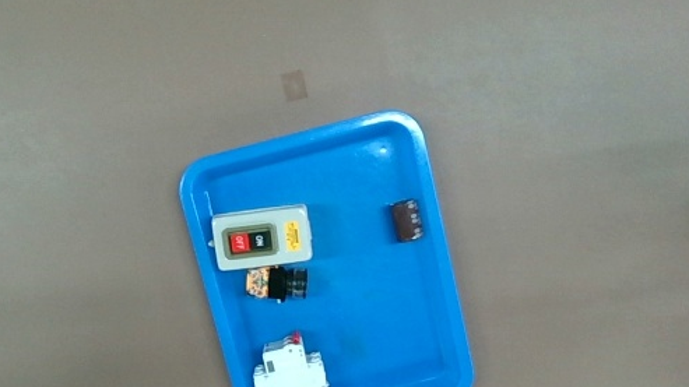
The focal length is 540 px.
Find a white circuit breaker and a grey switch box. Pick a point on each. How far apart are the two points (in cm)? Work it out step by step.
White circuit breaker: pixel (291, 375), depth ≈ 59.3 cm
Grey switch box: pixel (264, 235), depth ≈ 55.5 cm
Offset in the image plane ≈ 15.4 cm
Depth offset = 59.3 - 55.5 = 3.8 cm
Total distance = √(offset in the image plane² + depth offset²) = √(15.4² + 3.8²) = 15.9 cm
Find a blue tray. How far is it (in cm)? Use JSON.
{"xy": [322, 275], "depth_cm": 61.5}
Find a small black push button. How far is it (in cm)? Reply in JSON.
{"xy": [277, 282], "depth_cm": 58.3}
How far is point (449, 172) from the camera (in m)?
0.598
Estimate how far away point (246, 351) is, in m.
0.614
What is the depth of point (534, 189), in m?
0.599
